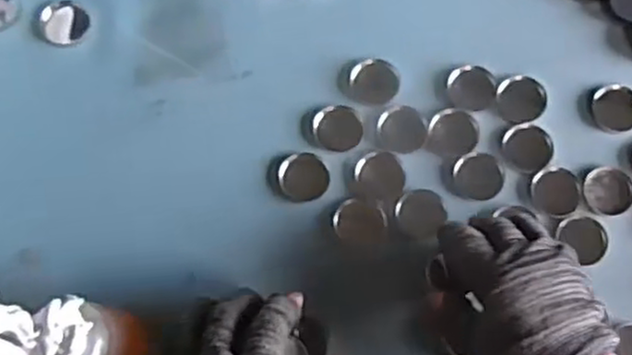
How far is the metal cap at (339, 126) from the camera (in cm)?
49.3
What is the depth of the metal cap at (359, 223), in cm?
47.4
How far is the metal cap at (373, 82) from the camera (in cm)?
49.8
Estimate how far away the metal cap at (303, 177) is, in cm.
48.5
